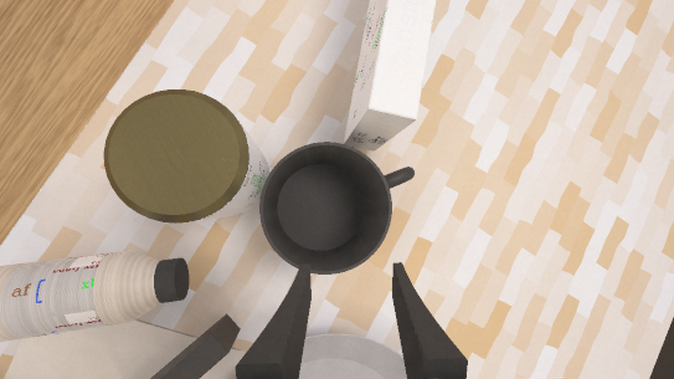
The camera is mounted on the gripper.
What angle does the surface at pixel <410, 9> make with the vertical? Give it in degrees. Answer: roughly 90 deg
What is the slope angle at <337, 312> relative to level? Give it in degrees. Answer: roughly 0 deg
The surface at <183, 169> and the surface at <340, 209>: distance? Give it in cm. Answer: roughly 15.0 cm
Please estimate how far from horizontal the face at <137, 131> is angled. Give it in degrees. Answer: roughly 0 deg
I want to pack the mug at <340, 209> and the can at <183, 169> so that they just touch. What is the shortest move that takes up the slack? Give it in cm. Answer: roughly 0.4 cm
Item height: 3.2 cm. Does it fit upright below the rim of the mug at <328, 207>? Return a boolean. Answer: true
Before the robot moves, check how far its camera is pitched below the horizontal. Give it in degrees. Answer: roughly 84 deg
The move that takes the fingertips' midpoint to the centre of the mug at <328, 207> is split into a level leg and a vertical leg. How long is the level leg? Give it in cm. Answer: roughly 2.8 cm
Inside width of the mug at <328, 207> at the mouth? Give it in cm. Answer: roughly 8.2 cm
